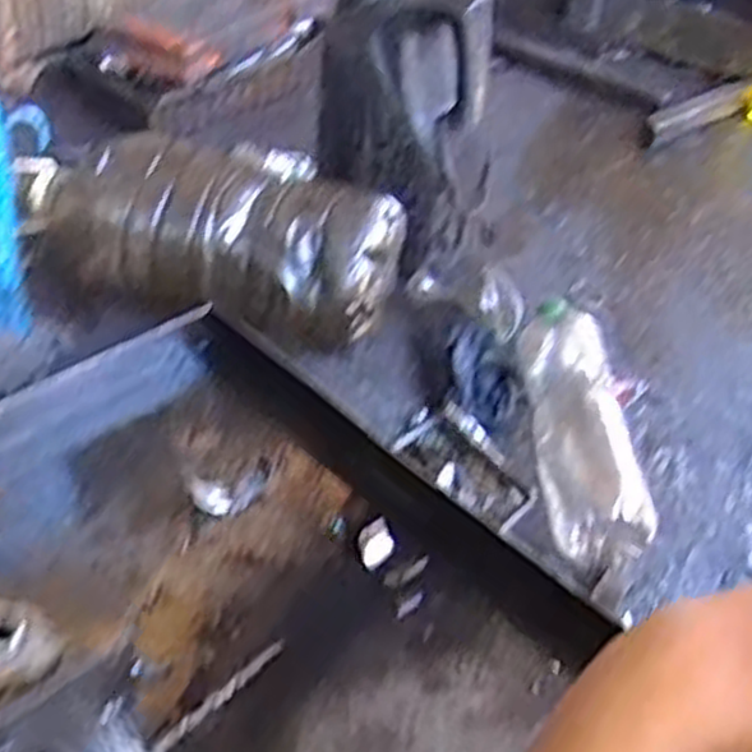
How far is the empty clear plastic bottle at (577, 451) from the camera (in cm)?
92.2
